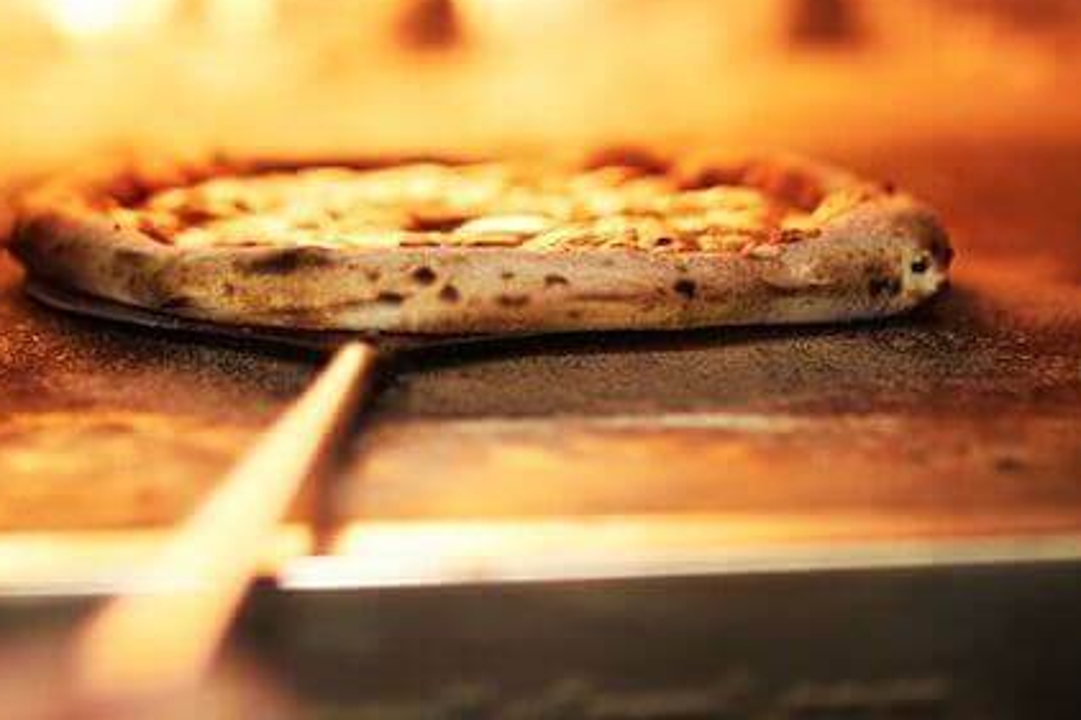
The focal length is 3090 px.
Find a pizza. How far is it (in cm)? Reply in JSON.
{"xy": [493, 244], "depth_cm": 97.6}
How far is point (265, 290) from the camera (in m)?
0.955
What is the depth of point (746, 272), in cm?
96.2
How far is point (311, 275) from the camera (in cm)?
95.2
